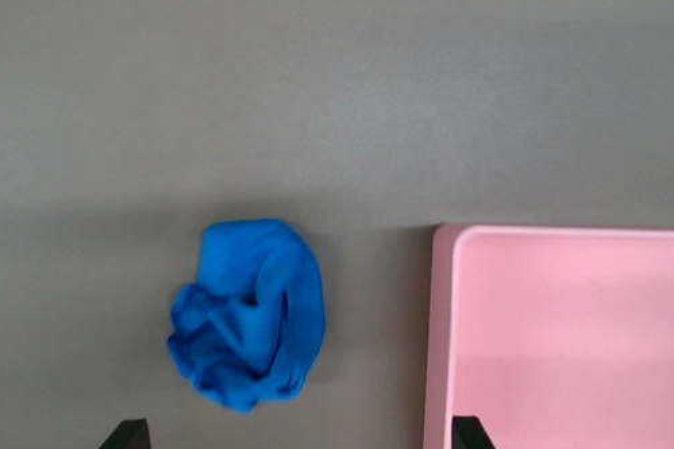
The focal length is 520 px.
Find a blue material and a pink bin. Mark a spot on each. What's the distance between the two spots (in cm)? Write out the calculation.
Blue material: pixel (249, 323), depth: about 36.3 cm
Pink bin: pixel (604, 350), depth: about 40.7 cm
Gap in the image plane: about 27.2 cm
Depth gap = 40.7 - 36.3 = 4.4 cm
Total distance = sqrt(gap in the image plane^2 + depth gap^2) = sqrt(27.2^2 + 4.4^2) = 27.6 cm
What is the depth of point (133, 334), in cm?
40.2
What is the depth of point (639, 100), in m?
0.382
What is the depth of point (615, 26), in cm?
37.4
